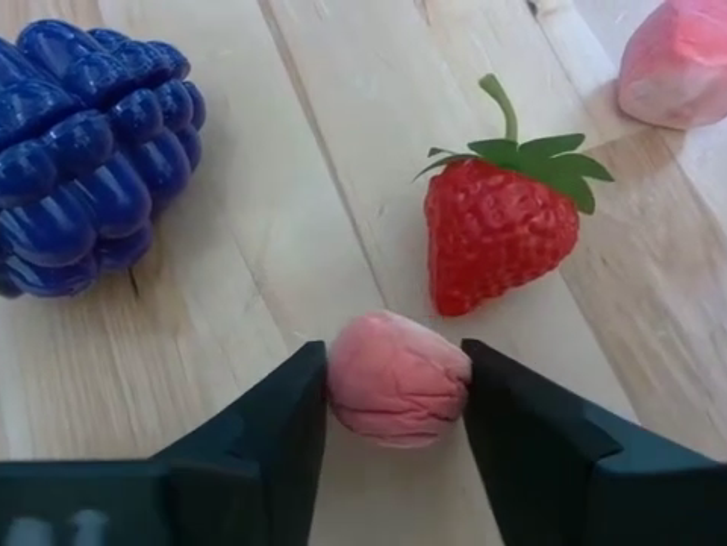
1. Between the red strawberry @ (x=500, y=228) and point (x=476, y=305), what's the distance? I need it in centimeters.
Roughly 2.1 cm in a straight line.
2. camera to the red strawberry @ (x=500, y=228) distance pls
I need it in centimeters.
It's 9.7 cm away.
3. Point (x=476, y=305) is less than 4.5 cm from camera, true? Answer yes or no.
No.
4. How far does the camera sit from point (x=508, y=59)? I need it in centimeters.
Roughly 14.3 cm.
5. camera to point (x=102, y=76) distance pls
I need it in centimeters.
Approximately 8.9 cm.
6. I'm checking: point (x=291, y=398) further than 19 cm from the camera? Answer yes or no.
No.
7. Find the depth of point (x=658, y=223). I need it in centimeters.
12.9 cm, roughly.
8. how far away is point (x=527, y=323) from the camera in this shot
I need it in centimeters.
Approximately 11.8 cm.
